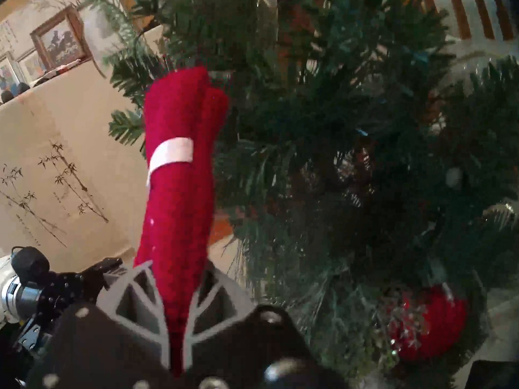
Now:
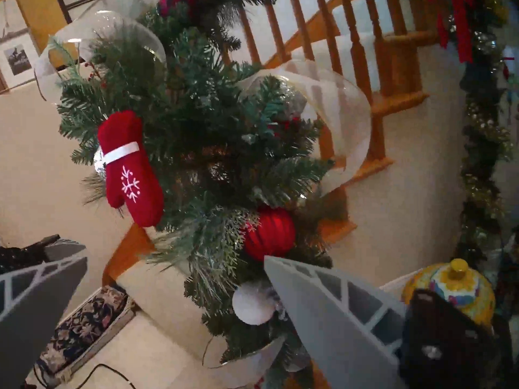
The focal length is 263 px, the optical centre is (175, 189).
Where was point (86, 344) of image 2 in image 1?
hidden
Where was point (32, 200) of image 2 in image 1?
[124, 168]
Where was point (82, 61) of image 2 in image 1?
[143, 18]
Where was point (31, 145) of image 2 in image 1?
hidden
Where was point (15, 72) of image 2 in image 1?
[104, 36]
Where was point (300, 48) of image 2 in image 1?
out of view
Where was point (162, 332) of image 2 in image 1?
hidden
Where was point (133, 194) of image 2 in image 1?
moved
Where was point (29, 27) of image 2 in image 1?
out of view
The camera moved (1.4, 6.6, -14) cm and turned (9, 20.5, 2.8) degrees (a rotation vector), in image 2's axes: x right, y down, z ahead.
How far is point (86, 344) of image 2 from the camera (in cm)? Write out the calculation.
Same point in image 1: hidden, so can't triangulate
Depth: about 144.8 cm
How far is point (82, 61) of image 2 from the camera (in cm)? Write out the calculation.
Same point in image 1: (143, 18)
Lens distortion: too large to triangulate
Depth: about 37.5 cm
